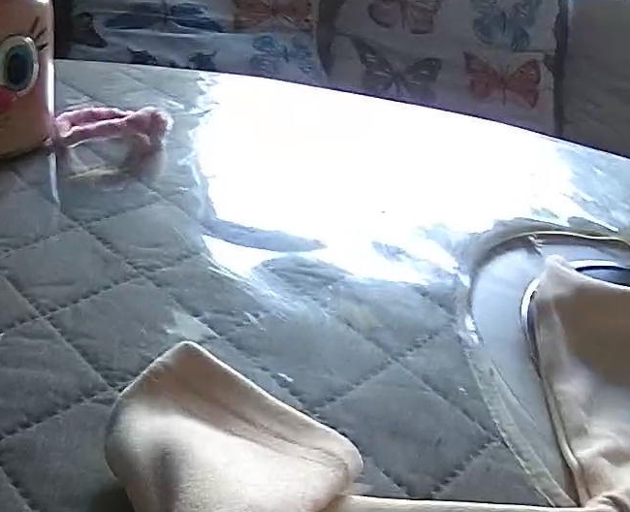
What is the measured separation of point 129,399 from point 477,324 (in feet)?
0.616

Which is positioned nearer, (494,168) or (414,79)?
(494,168)

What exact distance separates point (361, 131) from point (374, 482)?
34.9cm

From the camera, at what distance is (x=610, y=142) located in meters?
1.861

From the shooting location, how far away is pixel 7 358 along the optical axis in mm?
261

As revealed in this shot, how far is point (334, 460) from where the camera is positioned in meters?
0.219

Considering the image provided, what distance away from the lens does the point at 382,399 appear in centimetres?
28.4

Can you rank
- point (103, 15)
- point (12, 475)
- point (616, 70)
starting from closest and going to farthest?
1. point (12, 475)
2. point (103, 15)
3. point (616, 70)

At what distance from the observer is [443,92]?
5.888 feet

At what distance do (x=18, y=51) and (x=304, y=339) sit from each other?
0.770ft

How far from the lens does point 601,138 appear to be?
6.119 feet

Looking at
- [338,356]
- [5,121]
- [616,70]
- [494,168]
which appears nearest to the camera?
[338,356]

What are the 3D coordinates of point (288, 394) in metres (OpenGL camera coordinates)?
(-0.010, -0.053, -0.276)

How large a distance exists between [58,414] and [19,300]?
0.075 m

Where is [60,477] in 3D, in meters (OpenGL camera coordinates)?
(-0.082, -0.072, -0.217)

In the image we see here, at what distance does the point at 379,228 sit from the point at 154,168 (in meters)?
0.139

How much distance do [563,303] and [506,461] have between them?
0.388 ft

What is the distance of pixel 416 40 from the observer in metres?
1.777

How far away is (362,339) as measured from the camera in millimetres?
316

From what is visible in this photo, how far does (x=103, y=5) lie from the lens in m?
1.657

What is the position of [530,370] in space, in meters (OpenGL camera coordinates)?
(0.102, -0.050, -0.326)

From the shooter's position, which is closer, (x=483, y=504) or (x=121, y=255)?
(x=483, y=504)
